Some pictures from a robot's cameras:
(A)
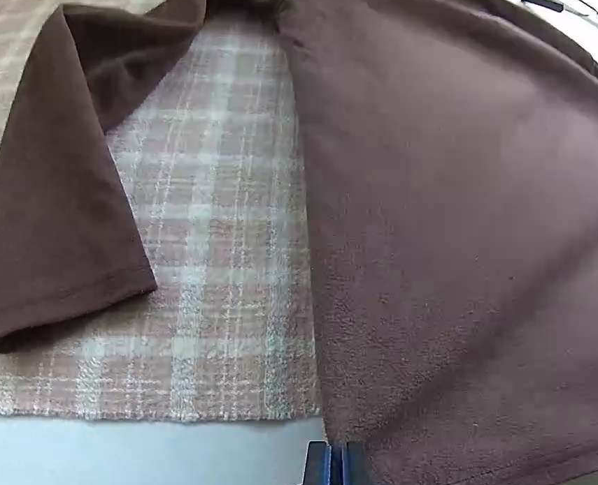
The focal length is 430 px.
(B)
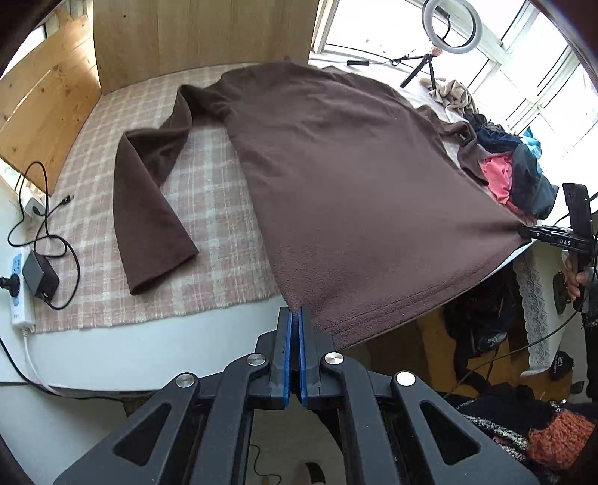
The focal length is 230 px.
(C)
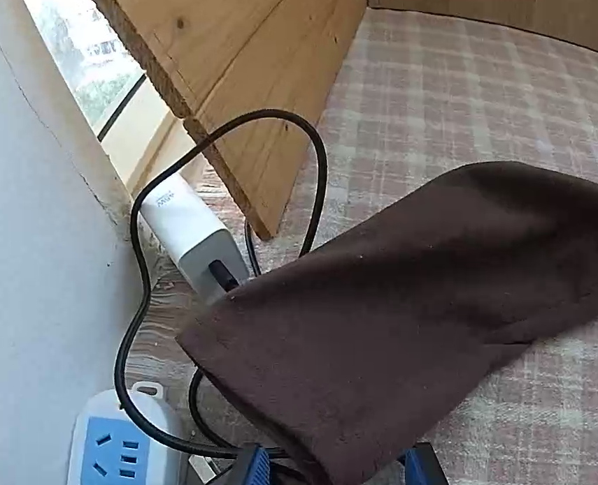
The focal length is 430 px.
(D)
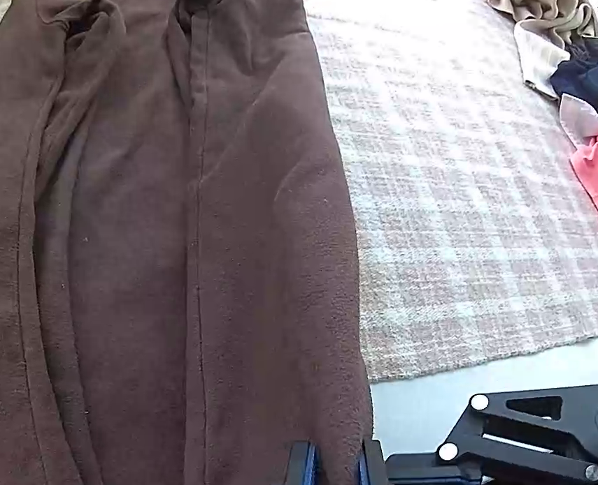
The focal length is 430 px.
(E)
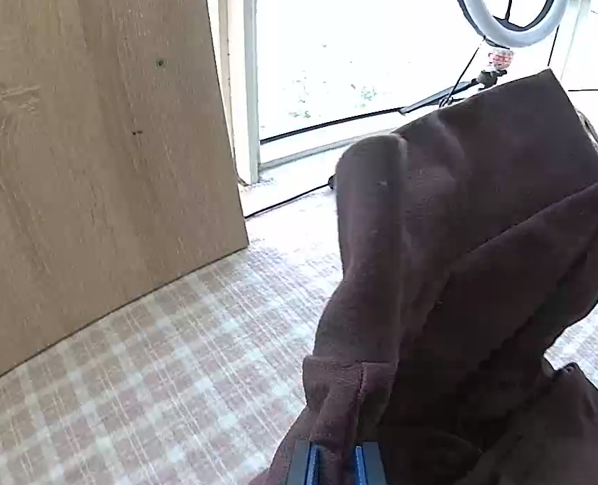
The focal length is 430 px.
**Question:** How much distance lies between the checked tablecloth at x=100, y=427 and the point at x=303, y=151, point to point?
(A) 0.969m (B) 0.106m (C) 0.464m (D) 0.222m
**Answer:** C

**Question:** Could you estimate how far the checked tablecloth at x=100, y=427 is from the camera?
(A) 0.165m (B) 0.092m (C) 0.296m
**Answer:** C

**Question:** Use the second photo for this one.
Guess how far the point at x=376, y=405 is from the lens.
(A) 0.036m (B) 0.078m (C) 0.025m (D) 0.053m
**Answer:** D

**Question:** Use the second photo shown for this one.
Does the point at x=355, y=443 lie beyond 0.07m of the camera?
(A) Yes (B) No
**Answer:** B

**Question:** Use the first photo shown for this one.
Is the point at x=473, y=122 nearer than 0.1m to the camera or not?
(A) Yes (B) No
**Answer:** B

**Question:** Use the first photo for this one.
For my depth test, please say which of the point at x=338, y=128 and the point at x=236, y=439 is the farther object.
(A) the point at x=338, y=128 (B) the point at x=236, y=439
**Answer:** A

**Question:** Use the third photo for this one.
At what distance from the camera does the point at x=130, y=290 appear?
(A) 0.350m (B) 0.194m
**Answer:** B

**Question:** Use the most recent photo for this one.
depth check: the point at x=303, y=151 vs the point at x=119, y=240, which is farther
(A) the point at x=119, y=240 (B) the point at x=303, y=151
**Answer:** B

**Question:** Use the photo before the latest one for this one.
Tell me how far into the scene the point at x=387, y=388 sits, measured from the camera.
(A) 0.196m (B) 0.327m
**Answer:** A

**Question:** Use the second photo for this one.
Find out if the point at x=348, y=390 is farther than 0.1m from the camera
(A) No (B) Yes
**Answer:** A

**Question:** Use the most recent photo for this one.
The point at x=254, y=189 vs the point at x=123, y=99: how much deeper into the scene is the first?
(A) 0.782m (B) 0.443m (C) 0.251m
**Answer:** C

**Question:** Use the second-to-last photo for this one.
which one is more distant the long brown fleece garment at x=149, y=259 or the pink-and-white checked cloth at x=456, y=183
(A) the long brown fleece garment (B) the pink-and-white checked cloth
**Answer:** B

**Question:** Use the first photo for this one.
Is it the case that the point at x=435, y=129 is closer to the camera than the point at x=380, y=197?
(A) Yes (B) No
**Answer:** B

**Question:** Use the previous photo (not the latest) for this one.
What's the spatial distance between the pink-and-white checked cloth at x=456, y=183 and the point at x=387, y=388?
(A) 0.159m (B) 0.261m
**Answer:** A

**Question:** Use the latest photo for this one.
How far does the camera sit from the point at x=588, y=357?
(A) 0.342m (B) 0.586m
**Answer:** A

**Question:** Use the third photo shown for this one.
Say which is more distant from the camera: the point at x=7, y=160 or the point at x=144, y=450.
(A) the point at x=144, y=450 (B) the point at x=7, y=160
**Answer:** A

